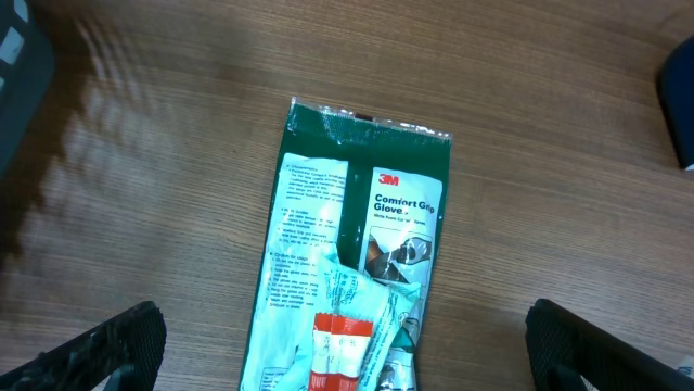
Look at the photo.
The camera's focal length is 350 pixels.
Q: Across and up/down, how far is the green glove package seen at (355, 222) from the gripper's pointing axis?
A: 5 millimeters right, 63 millimeters down
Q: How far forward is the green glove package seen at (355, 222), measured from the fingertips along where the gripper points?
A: approx. 161 millimeters
